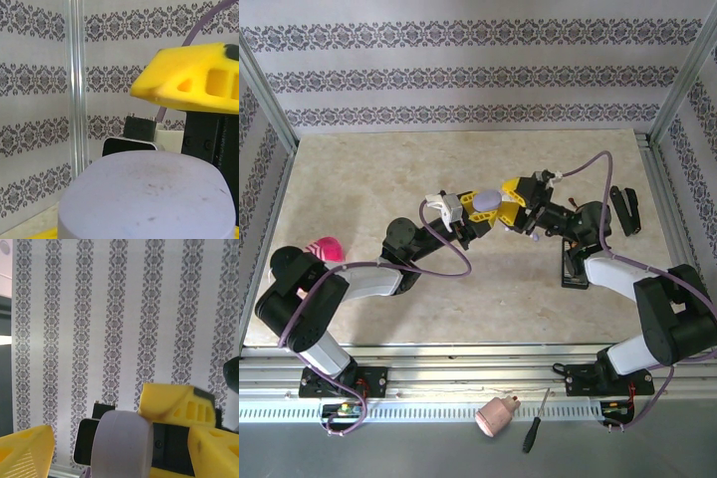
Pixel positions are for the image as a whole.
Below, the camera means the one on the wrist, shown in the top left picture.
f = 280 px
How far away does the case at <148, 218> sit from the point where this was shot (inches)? 2.3
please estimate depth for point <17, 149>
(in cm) 66.6
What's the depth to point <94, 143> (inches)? 32.3
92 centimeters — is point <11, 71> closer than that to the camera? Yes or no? yes
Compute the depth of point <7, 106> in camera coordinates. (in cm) 64.0
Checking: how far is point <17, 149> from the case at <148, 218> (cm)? 65.6
